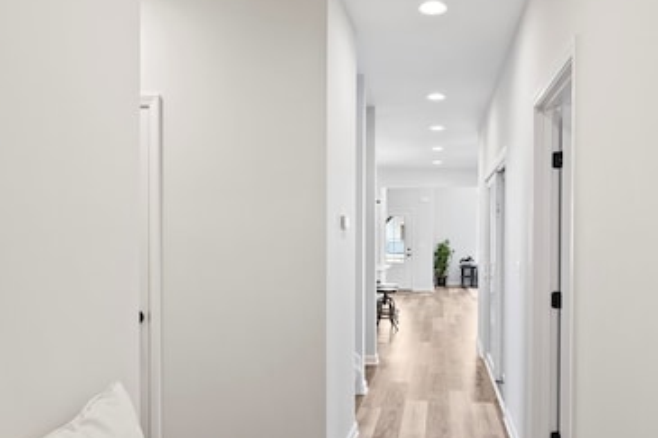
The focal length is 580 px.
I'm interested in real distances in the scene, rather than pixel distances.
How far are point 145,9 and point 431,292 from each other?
10410 mm

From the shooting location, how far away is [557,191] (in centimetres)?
288

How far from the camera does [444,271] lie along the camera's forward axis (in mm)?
13726

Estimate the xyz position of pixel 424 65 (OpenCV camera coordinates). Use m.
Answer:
(0.80, -1.25, 4.73)

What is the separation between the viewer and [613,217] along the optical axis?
5.32 ft

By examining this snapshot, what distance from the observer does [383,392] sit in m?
5.02

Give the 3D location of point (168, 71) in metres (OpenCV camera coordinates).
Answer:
(-0.82, -0.77, 3.20)

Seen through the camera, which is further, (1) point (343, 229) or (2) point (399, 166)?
(2) point (399, 166)

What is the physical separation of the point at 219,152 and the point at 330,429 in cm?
158

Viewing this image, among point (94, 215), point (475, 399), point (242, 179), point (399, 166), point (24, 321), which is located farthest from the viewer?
point (399, 166)

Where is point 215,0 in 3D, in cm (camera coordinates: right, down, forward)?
(-57, -113, 317)

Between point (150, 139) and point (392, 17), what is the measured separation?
1663 mm

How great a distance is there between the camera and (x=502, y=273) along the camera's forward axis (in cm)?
479

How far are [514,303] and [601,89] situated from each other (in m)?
2.34

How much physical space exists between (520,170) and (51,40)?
2.70m

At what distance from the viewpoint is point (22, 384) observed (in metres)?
1.41

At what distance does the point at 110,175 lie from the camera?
1766mm

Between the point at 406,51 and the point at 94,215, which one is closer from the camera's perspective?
the point at 94,215

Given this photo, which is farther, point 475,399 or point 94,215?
point 475,399

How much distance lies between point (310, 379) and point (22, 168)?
1.96 metres

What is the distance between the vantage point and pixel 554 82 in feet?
8.00

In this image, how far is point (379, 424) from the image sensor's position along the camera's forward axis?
415cm

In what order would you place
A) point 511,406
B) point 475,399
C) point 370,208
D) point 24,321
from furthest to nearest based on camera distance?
point 370,208 → point 475,399 → point 511,406 → point 24,321
